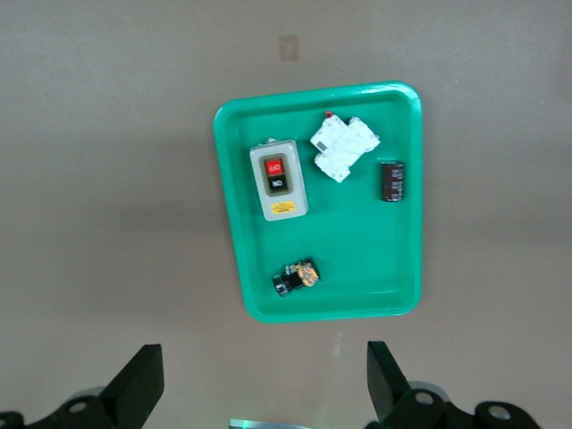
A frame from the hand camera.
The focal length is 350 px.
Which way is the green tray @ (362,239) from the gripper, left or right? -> right
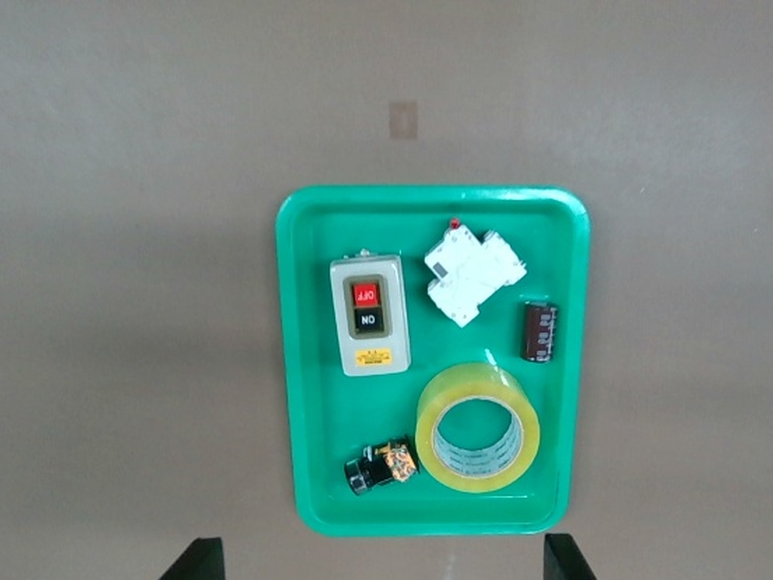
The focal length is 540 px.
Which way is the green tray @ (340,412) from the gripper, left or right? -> left
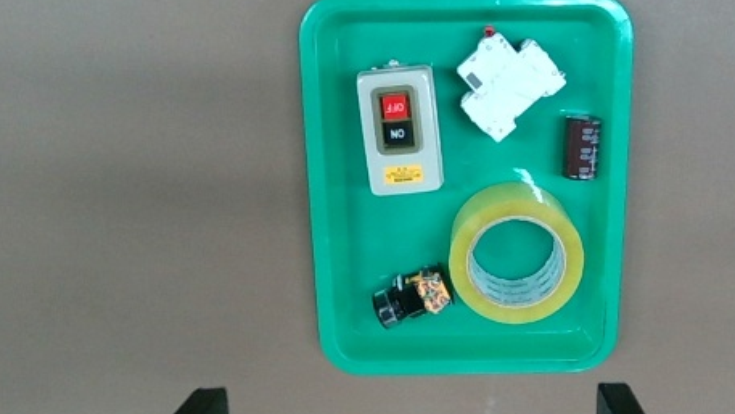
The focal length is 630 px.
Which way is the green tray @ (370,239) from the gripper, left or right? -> left
